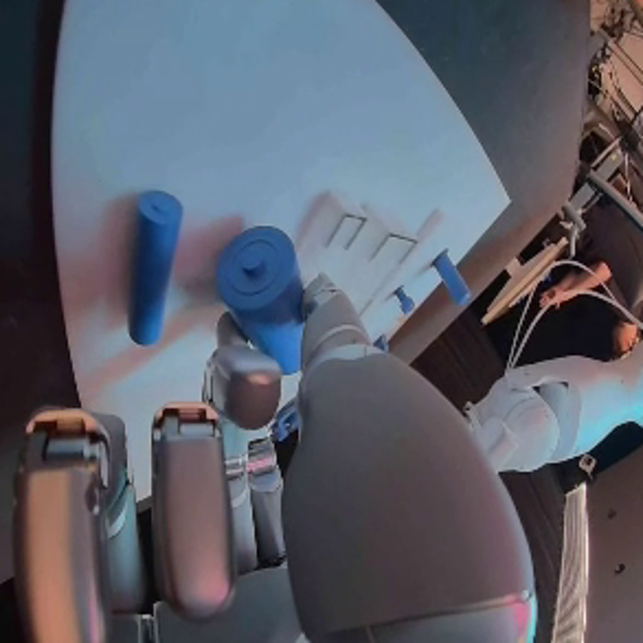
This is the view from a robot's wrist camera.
need distance the surface at (251, 115) to the surface at (494, 159)
In cm, please.
=> 21.5 centimetres
Camera-to-surface at (251, 115) range, in cm?
=> 9.0 centimetres
I'd like the distance from the camera to the surface at (334, 99). In cm, please.
=> 10.5 centimetres
